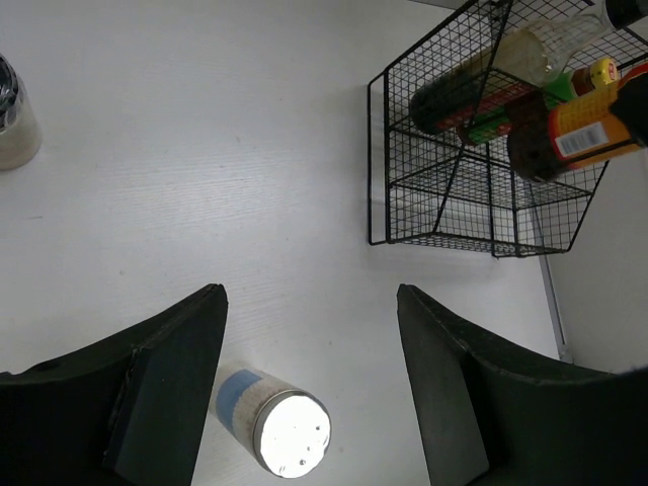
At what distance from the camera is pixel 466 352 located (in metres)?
0.081

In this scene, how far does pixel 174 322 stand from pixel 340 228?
39.5 cm

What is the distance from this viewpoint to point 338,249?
1.592 ft

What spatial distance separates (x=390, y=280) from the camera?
52.0cm

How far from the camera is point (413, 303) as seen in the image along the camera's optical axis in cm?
12.1

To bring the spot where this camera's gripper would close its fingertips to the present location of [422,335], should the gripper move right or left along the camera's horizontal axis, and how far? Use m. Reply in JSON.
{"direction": "right", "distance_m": 0.032}

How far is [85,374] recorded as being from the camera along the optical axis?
65 millimetres

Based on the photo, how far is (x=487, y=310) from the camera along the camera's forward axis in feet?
1.995

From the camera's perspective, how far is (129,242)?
0.371 m

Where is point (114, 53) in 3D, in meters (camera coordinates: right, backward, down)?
(-0.207, -0.382, -0.191)

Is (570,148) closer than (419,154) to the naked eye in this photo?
Yes

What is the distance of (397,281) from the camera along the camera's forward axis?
52.6 centimetres

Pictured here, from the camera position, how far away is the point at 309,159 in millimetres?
479

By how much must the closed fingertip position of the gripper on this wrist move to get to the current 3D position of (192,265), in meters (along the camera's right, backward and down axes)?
(-0.129, -0.248, 0.001)

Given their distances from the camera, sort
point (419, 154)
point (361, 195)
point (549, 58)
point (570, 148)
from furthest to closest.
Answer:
1. point (419, 154)
2. point (361, 195)
3. point (549, 58)
4. point (570, 148)

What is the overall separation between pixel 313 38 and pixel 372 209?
229 millimetres

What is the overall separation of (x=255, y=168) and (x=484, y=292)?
0.396 meters

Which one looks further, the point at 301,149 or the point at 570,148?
the point at 301,149

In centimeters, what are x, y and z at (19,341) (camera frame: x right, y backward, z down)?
(-25.3, -32.2, 7.6)

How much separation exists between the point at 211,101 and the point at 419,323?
1.282 feet

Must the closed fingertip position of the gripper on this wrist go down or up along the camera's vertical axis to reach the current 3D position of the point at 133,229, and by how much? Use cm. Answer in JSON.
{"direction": "up", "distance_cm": 3.5}

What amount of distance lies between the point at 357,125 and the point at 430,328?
45.9 centimetres

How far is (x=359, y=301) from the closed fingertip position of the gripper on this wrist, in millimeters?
350

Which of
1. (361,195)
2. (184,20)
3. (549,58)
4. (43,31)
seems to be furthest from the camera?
(361,195)

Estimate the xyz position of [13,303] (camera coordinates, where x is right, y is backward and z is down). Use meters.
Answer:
(-0.258, -0.323, 0.045)

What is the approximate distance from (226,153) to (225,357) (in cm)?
21.6

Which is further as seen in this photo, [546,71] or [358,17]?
[358,17]
